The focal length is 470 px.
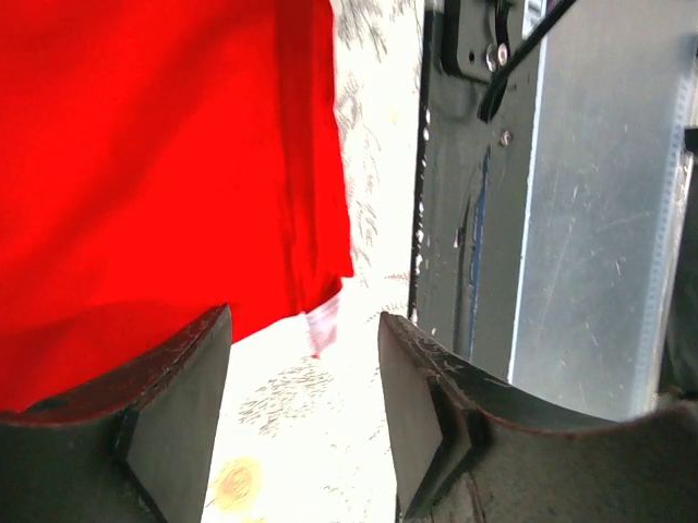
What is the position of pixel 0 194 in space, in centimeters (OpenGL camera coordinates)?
(-10.0, 1.9, -12.6)

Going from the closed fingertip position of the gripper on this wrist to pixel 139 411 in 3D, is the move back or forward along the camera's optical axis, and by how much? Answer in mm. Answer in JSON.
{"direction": "back", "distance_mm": 80}

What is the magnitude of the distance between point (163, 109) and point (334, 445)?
0.620 ft

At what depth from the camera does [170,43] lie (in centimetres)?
15.2

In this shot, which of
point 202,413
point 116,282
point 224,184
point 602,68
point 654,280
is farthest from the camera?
point 654,280

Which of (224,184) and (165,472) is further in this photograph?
(224,184)

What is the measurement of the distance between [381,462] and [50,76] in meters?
0.26

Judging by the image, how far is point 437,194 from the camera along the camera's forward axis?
28.4 cm

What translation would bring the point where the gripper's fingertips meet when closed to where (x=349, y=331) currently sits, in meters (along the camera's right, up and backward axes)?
(0.014, -0.017, -0.101)

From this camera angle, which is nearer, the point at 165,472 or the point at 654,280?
the point at 165,472

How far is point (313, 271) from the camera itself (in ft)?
0.70

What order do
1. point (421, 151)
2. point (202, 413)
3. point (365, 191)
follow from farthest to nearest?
point (421, 151) > point (365, 191) > point (202, 413)

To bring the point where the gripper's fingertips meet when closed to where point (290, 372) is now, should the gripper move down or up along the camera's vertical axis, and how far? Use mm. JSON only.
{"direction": "down", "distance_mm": 33}

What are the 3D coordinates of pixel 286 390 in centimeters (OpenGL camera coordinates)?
(-3.1, -6.3, -22.5)

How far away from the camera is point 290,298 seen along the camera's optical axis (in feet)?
0.68

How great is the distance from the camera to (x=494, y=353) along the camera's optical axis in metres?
0.36

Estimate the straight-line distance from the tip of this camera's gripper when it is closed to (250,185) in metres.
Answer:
0.07

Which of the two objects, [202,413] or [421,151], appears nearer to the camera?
[202,413]

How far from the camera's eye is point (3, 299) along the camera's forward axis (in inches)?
5.09

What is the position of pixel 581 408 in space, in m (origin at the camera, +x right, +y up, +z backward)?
(0.242, -0.153, -0.503)

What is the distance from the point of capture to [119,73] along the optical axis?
0.469 feet

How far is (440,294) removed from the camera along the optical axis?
301 millimetres

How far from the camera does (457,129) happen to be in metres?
0.29

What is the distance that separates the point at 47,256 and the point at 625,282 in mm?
570

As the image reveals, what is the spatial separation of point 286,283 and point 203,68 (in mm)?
92

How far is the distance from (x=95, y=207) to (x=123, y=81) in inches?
1.63

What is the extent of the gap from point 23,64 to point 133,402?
0.11m
